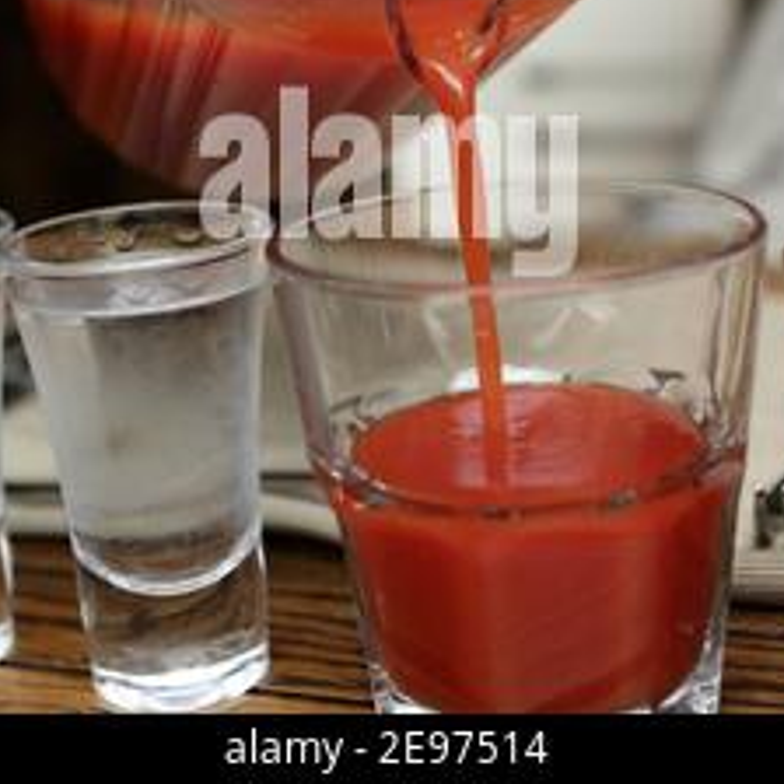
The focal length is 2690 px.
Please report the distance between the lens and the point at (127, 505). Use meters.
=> Roughly 0.469 m.
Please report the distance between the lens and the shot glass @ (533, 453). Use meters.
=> Roughly 0.444 m.
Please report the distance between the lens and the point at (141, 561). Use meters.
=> Roughly 0.471 m.
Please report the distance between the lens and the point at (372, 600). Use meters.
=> Roughly 0.454 m.
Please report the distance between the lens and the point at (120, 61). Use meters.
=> Roughly 0.565 m.
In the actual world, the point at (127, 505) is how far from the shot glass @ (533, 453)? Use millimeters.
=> Roughly 75 mm.
